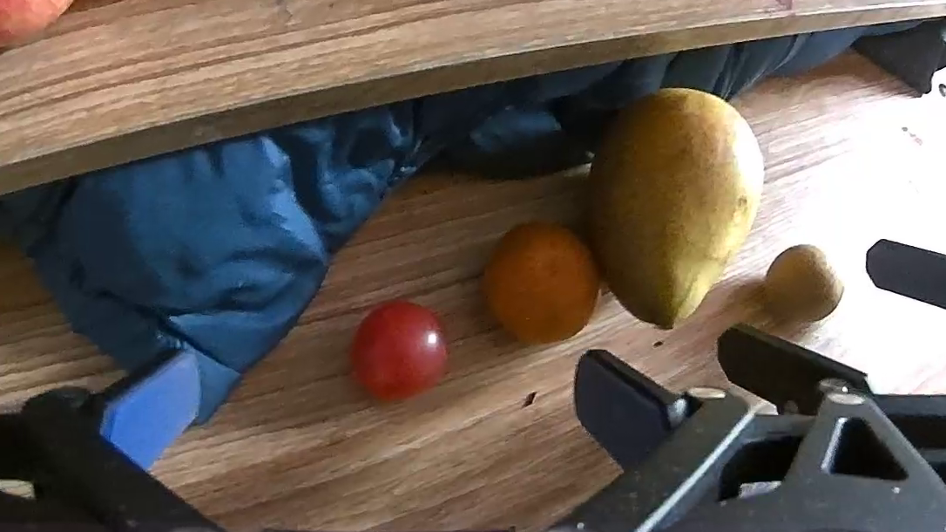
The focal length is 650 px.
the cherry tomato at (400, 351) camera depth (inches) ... 6.1
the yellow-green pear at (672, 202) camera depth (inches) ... 6.0
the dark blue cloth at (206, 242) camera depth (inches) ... 5.7
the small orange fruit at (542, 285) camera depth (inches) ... 6.4
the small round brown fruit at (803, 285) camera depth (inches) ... 6.9
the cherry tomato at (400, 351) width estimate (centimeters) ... 2.4
